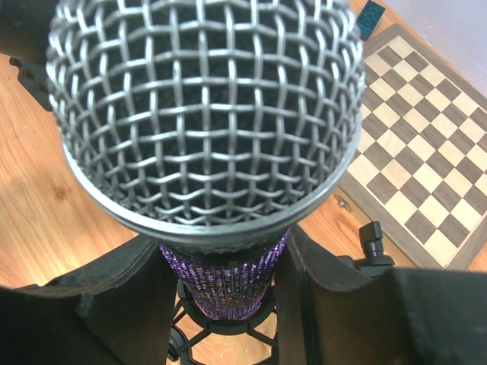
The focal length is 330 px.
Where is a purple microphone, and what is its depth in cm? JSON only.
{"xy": [205, 89], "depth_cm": 4.9}
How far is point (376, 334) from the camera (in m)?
0.03
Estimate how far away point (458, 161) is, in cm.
42.2
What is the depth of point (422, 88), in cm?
46.2
